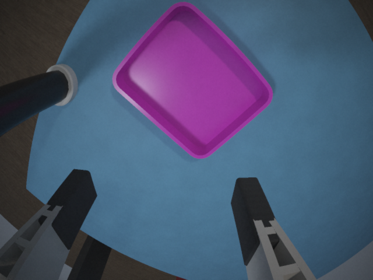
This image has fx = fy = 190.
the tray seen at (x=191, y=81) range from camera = 32.1 cm.
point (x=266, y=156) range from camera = 38.3 cm.
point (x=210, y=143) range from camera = 36.1 cm.
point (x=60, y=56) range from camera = 30.6 cm.
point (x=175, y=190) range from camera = 43.7 cm.
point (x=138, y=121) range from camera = 36.4 cm.
